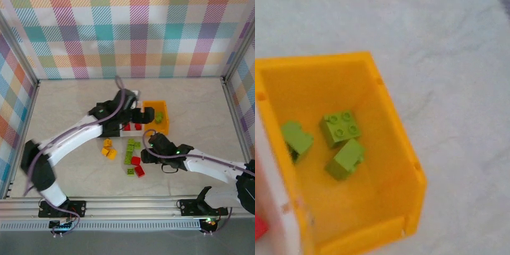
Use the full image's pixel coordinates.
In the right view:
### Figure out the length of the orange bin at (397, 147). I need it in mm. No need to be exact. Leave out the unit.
179

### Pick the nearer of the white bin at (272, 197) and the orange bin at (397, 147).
white bin

